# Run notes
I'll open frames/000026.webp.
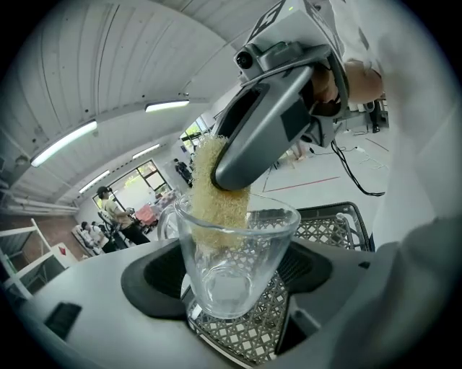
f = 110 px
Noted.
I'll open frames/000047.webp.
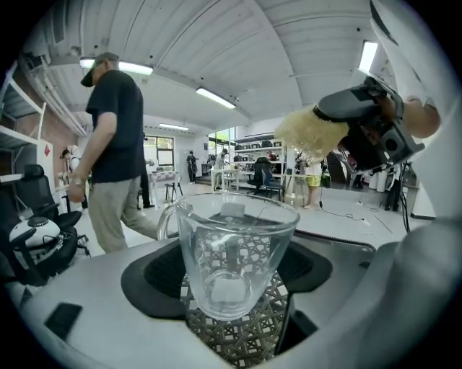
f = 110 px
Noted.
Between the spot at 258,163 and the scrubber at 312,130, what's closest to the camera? The scrubber at 312,130 is nearer the lens.
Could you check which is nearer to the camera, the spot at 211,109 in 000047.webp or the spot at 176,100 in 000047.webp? The spot at 176,100 in 000047.webp is nearer.
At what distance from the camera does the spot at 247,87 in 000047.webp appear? Somewhere near 214 cm.
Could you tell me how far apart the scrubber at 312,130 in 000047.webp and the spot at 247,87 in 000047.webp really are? approx 313 cm
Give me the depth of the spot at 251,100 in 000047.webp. 276 cm, roughly.
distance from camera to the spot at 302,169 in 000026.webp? The spot at 302,169 in 000026.webp sits about 184 cm away.
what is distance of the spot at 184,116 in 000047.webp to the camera The spot at 184,116 in 000047.webp sits about 345 cm away.
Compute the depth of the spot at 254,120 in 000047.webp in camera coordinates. Its depth is about 371 cm.
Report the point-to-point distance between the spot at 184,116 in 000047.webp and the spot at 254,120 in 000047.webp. Roughly 261 cm in a straight line.
